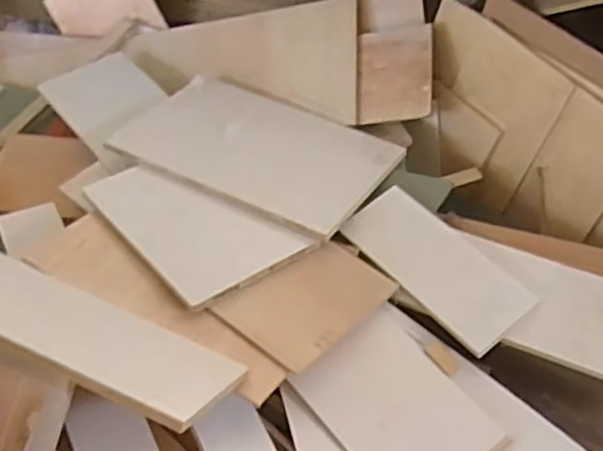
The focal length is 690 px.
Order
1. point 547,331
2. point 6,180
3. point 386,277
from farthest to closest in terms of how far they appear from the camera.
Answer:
point 6,180 > point 386,277 > point 547,331

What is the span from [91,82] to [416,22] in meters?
0.728

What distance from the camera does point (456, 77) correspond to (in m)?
1.475

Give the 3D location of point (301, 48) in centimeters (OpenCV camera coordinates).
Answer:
(0.8, -37.4, 154.4)

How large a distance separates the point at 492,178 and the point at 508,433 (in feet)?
1.941

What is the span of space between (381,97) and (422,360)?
608 mm

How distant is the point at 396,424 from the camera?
42.56 inches

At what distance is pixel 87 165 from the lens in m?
1.443

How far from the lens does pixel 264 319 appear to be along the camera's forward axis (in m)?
1.143

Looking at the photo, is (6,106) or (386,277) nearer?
(386,277)

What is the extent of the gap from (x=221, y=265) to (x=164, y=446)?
31.6 cm

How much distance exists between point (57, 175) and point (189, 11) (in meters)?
0.550

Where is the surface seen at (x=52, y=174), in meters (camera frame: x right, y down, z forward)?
(-0.482, -0.094, 1.458)

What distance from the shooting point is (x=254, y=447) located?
3.483 ft

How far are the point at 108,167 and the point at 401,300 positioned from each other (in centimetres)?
64.3

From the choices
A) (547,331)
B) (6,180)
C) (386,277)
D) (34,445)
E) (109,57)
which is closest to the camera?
(34,445)

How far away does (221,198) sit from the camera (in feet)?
4.314

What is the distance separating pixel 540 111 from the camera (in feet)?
4.416

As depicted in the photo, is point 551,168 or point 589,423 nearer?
point 589,423

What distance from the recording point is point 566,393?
1.156 meters

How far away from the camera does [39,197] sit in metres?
1.434

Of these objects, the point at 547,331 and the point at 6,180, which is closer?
the point at 547,331

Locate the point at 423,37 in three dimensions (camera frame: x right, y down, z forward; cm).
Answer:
(26.4, -39.4, 149.0)
